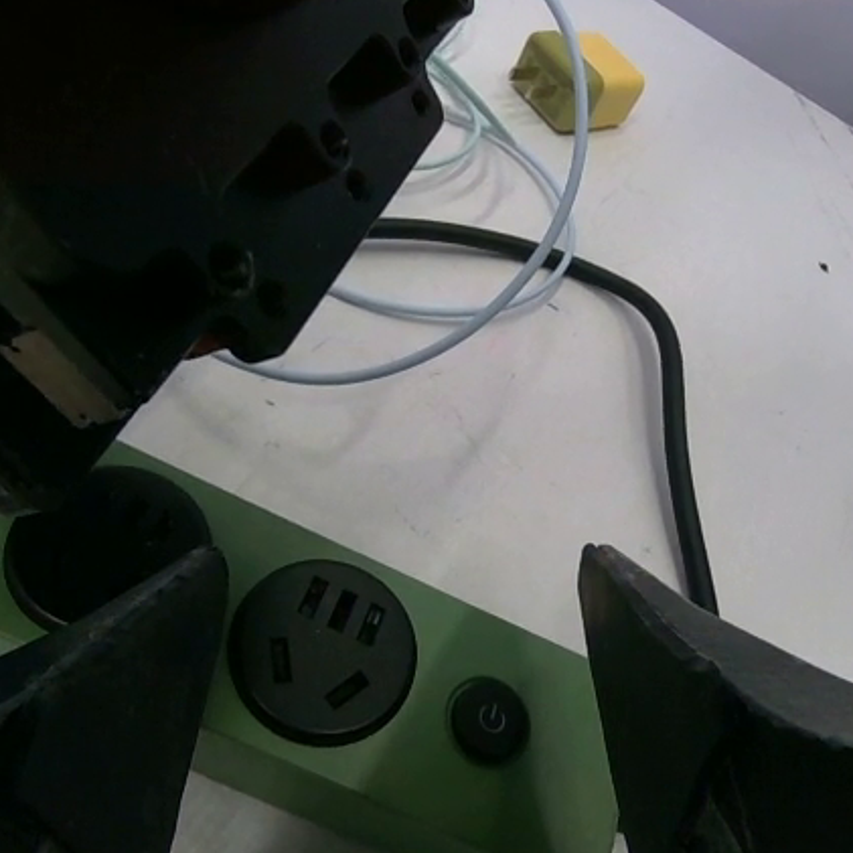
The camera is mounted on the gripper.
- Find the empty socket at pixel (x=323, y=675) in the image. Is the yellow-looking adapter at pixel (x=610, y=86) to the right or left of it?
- Right
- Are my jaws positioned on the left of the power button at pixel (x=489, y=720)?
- Yes
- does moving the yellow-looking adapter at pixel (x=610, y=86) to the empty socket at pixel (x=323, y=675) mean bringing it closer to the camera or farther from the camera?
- Closer
